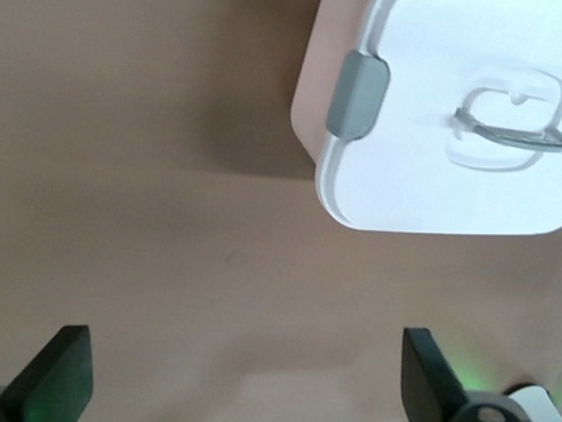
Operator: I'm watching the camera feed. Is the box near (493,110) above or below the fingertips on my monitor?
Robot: Above
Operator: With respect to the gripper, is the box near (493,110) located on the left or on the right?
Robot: Right
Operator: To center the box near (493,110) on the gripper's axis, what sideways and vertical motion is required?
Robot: Right 19.0 cm, up 7.6 cm
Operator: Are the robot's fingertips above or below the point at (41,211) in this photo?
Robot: Below
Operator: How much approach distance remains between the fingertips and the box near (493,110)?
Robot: 28.7 cm
